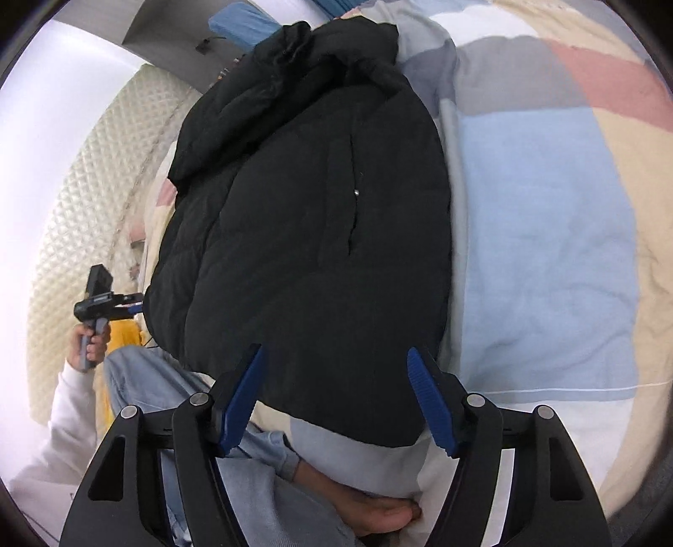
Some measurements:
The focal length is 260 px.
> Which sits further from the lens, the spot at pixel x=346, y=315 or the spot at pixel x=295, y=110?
spot at pixel x=295, y=110
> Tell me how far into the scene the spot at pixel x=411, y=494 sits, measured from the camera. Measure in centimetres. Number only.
13.5
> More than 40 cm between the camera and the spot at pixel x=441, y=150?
No
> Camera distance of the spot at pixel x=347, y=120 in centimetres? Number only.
25.5
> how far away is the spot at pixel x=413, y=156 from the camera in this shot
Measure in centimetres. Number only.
18.8
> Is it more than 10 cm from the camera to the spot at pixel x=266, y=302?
Yes
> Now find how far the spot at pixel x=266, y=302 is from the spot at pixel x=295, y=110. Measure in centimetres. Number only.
27.1
